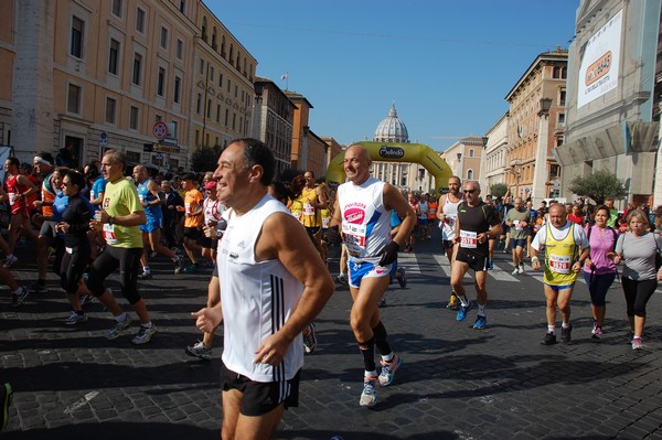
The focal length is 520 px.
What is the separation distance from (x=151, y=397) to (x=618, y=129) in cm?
3467

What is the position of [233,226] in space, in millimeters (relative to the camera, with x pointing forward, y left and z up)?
(2418, 458, -31)

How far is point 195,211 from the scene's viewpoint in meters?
10.0

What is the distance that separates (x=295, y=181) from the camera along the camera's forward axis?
28.7 ft

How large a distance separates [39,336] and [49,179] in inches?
146

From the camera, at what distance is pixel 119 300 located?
24.1 ft

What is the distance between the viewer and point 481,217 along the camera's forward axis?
7109 millimetres

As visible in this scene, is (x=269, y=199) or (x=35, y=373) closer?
(x=269, y=199)

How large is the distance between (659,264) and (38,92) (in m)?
25.2

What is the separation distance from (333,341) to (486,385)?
1851mm

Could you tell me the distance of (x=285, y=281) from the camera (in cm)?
237

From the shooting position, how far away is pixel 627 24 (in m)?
31.7

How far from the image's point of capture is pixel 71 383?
4.29 meters

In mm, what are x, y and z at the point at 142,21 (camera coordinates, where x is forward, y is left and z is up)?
(33500, 12224, 12905)

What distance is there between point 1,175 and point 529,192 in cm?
5657

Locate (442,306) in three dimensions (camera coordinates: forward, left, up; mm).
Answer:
(8570, -1862, -1431)

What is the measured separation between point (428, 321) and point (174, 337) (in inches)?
138

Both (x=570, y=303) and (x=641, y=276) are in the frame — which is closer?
(x=641, y=276)

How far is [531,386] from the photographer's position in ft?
16.0

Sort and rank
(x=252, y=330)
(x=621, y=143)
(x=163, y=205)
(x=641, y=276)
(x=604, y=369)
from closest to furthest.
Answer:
1. (x=252, y=330)
2. (x=604, y=369)
3. (x=641, y=276)
4. (x=163, y=205)
5. (x=621, y=143)

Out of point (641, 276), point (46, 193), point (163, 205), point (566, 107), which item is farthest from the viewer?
point (566, 107)

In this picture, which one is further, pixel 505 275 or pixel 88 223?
pixel 505 275

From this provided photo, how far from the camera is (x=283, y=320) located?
7.76 ft
